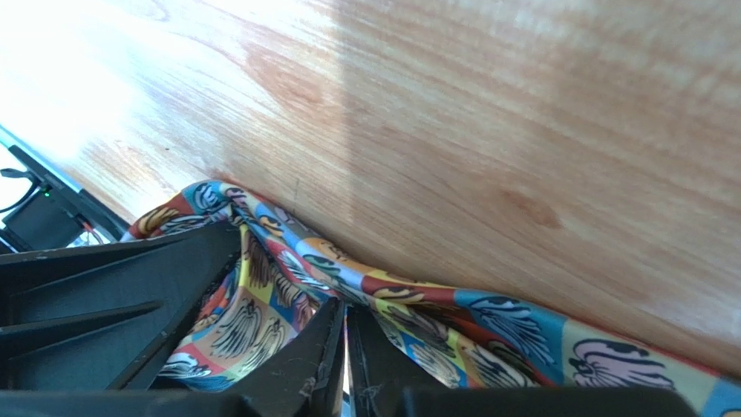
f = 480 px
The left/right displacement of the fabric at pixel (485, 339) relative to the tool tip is 31 millimeters to the right.
